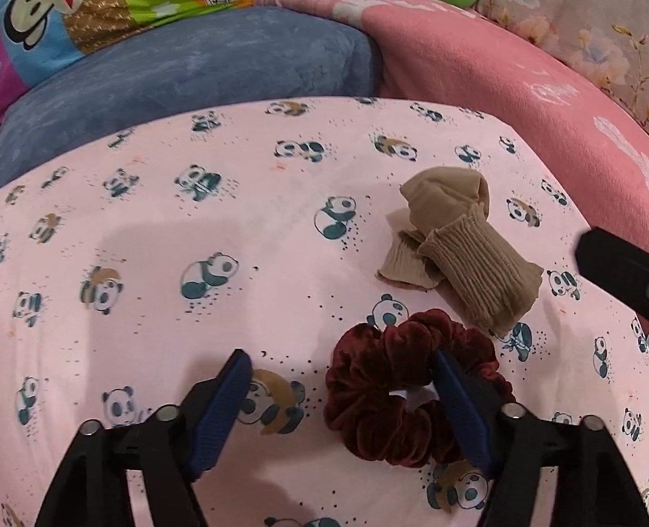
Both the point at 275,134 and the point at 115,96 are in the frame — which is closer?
the point at 275,134

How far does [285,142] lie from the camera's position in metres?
0.207

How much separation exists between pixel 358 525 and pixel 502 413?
0.083m

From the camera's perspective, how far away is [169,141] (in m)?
0.205

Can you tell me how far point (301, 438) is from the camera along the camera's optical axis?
0.112m

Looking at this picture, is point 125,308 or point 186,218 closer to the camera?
point 125,308

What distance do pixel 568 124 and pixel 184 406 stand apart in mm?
448

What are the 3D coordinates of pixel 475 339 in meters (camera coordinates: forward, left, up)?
(0.119, -0.067, -0.034)

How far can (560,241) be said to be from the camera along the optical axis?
191 millimetres

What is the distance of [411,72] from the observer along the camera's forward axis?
41.6cm

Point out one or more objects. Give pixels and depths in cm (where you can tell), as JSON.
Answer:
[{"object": "scrunchie", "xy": [414, 387]}, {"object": "beige ribbed sock", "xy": [463, 251], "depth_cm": 13.1}, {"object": "pink panda-print cloth", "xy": [141, 255], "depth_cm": 15.0}]

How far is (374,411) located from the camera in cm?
10.4

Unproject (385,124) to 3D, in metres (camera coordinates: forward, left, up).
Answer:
(0.236, -0.051, 0.120)

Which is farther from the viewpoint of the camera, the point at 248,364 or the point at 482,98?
the point at 482,98

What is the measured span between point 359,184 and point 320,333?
0.102 meters

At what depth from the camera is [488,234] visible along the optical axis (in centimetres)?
12.6

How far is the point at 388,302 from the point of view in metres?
0.149

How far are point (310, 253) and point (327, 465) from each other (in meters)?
0.105
